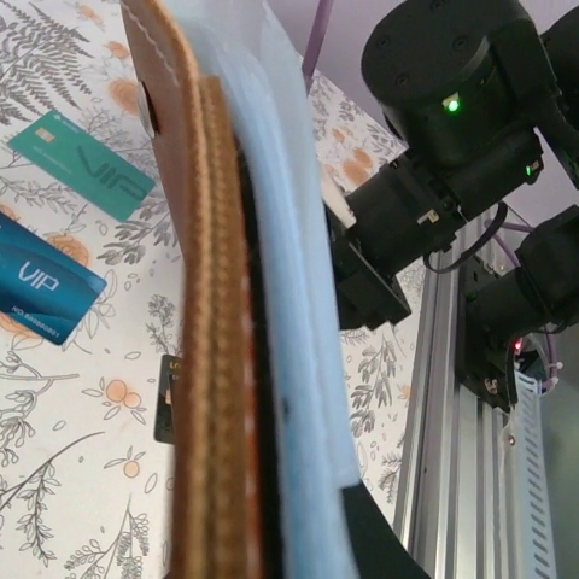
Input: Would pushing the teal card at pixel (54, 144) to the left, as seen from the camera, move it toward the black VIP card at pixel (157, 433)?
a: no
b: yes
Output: a
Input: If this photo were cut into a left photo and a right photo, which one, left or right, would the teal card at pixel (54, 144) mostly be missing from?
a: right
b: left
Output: a
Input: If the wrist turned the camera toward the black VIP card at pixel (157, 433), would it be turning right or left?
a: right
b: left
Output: b
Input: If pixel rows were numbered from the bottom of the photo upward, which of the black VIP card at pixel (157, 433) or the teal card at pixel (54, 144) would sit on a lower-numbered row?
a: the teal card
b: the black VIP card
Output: b
